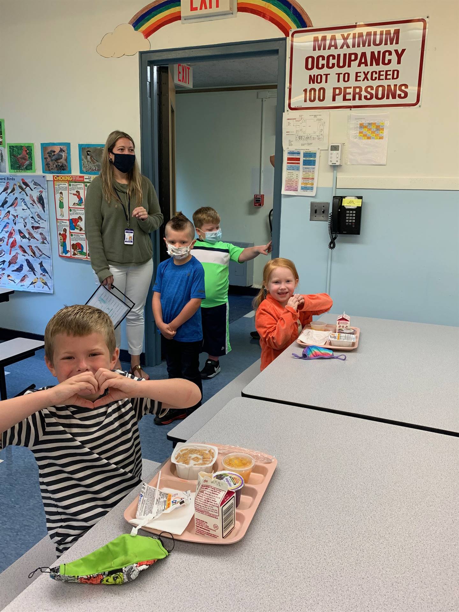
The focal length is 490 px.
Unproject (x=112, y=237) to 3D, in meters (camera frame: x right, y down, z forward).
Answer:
(-0.77, -0.45, 3.20)

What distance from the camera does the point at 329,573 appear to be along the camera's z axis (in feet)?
2.59

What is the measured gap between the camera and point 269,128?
19.9 ft

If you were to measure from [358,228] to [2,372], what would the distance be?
2.20 meters

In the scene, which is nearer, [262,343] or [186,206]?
[262,343]

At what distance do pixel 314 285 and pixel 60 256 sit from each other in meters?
2.07

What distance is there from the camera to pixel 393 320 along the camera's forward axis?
97.8 inches

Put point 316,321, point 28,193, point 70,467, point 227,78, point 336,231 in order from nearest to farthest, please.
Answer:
point 70,467 → point 316,321 → point 336,231 → point 28,193 → point 227,78

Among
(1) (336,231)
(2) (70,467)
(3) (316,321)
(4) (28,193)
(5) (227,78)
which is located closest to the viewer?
(2) (70,467)

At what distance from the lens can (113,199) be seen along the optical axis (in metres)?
3.13

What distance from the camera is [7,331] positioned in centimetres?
427

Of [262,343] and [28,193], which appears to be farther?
[28,193]

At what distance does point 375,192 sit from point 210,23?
1482 mm

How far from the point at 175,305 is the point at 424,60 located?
189 centimetres

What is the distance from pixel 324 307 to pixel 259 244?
404 cm

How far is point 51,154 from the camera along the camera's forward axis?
3709 millimetres

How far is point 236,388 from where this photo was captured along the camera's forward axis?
2.11 meters

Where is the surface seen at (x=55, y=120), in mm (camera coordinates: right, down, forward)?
(-1302, -1388, 3645)

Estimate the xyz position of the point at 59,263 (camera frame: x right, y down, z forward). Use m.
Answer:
(-1.37, -0.35, 3.91)

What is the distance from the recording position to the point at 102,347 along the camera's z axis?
3.90 feet

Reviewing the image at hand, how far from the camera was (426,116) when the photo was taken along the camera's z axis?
2682 millimetres

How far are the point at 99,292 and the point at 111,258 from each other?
284 mm

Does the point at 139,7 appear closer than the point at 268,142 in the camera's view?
Yes
